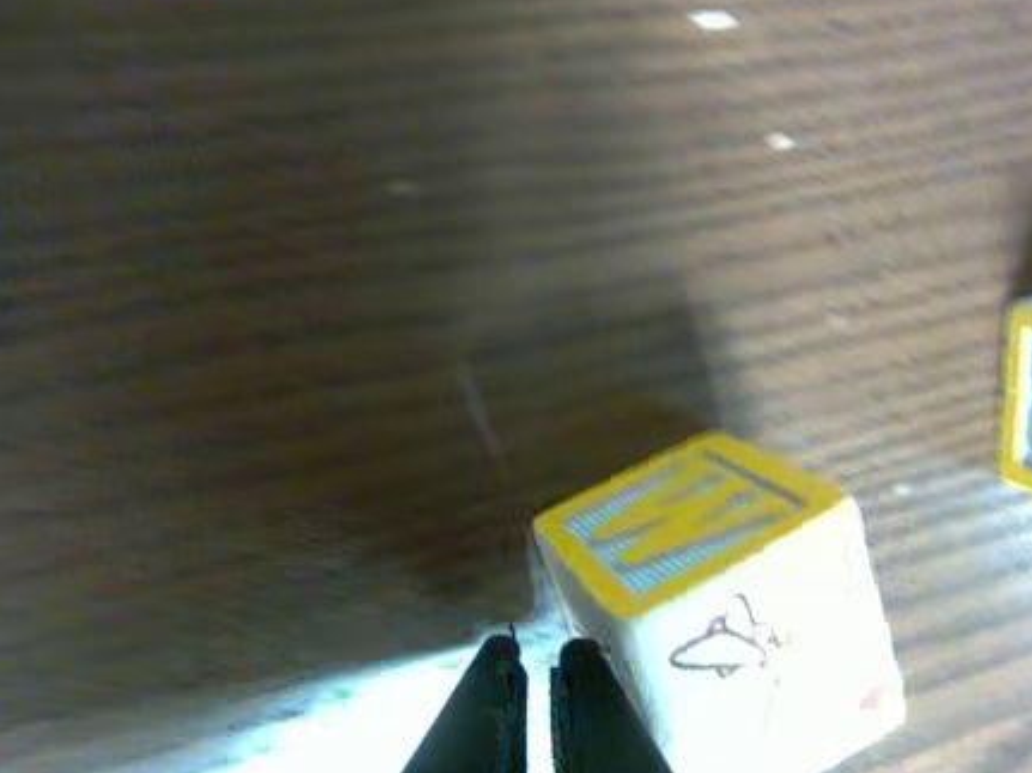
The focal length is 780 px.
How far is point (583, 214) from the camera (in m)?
0.097
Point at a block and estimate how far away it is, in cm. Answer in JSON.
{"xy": [707, 556], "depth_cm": 8.6}
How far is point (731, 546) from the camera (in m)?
0.086
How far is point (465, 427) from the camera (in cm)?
9.8
